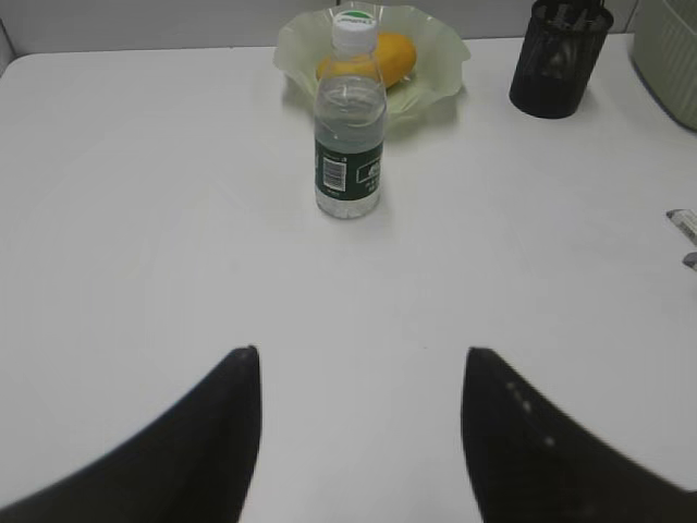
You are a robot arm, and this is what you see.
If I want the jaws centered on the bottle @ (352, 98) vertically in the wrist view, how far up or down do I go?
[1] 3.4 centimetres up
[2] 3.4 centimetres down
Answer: 1
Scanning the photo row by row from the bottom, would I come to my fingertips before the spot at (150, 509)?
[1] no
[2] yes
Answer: 1
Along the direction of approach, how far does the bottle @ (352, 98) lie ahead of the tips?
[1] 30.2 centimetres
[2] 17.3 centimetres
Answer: 1
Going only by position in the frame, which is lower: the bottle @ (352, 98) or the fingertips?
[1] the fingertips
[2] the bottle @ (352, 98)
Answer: 1
